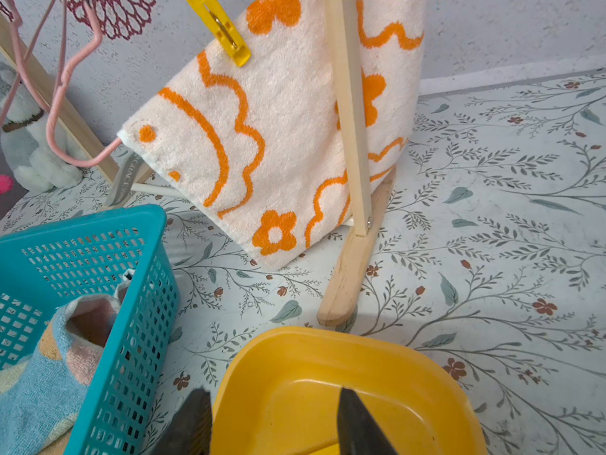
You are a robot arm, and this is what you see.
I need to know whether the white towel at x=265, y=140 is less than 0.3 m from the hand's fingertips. yes
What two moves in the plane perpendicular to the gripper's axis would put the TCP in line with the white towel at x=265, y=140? 0.008 m left and 0.036 m up
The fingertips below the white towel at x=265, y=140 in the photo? yes
